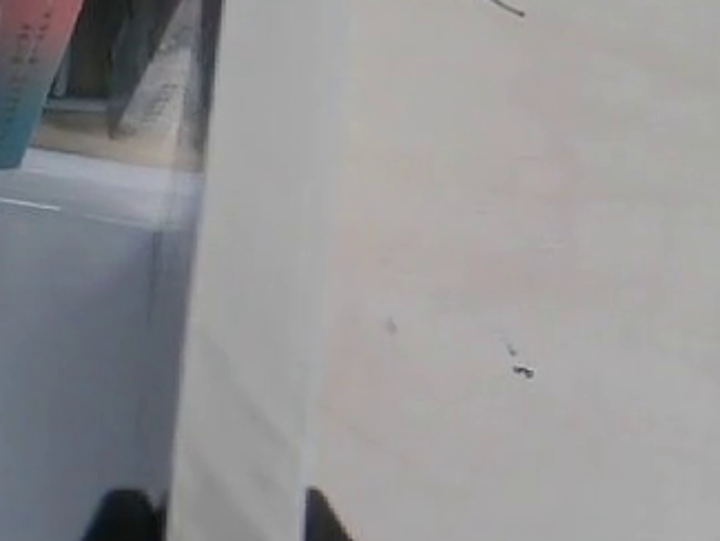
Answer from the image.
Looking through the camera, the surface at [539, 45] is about 37.2cm away.
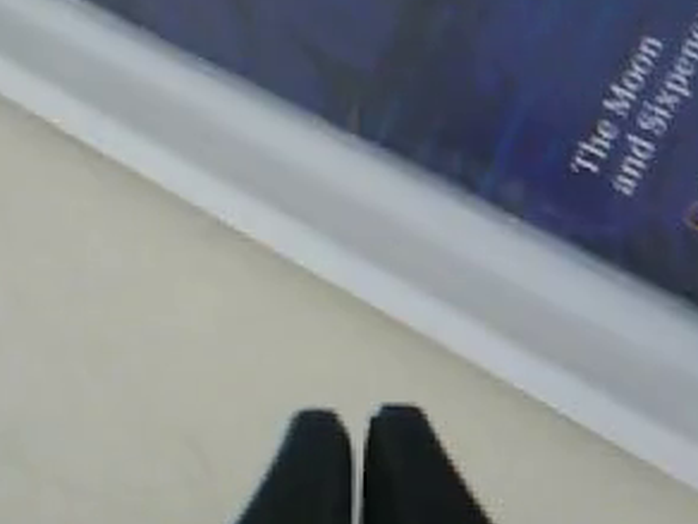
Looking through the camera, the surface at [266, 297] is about 24.0cm away.
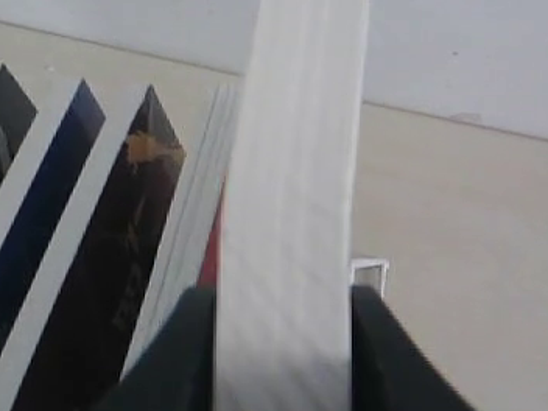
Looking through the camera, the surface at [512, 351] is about 43.4cm away.
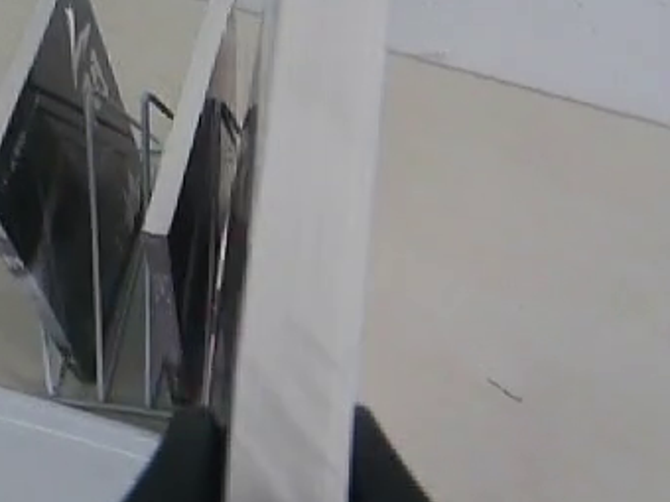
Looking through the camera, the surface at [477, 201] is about 66.5cm away.
